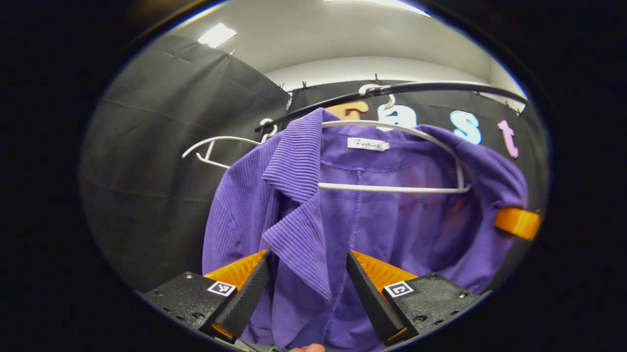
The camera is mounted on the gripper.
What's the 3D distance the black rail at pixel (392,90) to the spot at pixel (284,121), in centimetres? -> 28.2 centimetres.
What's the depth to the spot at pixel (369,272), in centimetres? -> 9.5 centimetres.
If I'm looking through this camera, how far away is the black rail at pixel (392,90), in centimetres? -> 18.6 centimetres.
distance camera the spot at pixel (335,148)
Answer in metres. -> 0.217 metres.
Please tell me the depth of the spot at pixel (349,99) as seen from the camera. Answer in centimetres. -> 24.4 centimetres.
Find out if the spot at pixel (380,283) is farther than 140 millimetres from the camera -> No.
